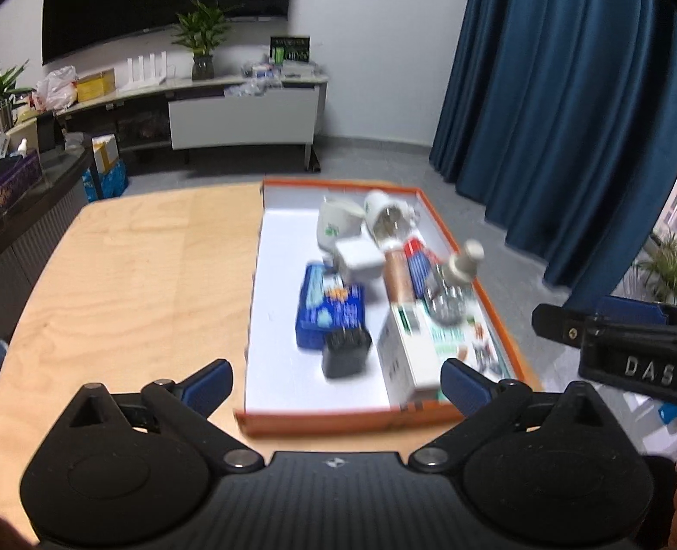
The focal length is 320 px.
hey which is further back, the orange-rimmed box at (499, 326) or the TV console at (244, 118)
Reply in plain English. Depth comparison of the orange-rimmed box at (499, 326) and the TV console at (244, 118): the farther is the TV console.
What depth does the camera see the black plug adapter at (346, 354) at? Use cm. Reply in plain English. Along the camera's viewing axis, the black plug adapter at (346, 354) is 23.7 cm out.
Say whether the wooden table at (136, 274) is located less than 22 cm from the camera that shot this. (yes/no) no
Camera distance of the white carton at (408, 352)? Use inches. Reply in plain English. The camera is separated from the white carton at (408, 352) by 8.7 in.
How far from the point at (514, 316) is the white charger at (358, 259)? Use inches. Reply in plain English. As the crow flies, the white charger at (358, 259) to the point at (514, 316) is 32.5 in.
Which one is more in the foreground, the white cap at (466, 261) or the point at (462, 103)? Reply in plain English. From the camera's viewpoint, the closer of the white cap at (466, 261) and the point at (462, 103) is the white cap at (466, 261).
